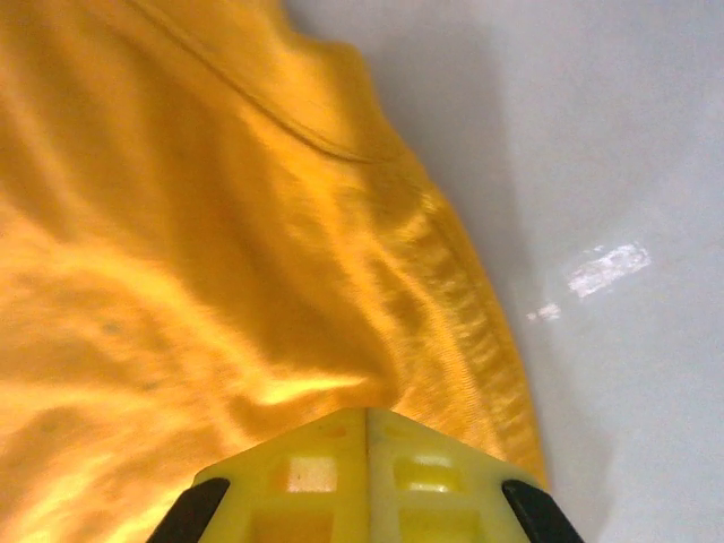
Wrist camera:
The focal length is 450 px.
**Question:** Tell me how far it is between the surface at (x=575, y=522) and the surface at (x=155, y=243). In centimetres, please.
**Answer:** ~13.7 centimetres

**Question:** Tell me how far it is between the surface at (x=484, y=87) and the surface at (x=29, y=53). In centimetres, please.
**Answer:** ~9.7 centimetres

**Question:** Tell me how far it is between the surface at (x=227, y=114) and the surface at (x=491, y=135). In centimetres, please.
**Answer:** ~5.7 centimetres

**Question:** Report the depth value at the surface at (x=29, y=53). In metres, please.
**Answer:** 0.095 metres, roughly.

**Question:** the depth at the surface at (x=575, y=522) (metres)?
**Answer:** The depth is 0.127 metres.

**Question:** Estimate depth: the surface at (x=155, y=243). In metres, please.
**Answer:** I'd estimate 0.105 metres.

